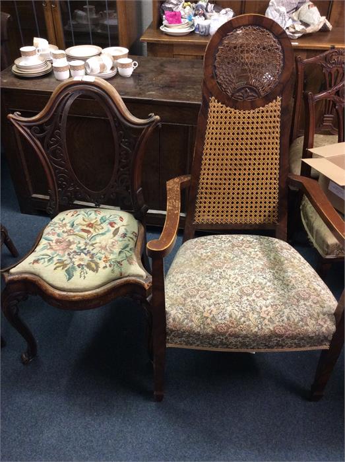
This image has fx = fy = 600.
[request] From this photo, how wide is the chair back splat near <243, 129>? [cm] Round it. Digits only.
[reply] 34
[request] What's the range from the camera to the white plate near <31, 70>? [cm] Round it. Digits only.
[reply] 270
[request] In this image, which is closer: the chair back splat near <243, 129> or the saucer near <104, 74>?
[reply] chair back splat
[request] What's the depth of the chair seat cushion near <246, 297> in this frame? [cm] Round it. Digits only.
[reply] 207
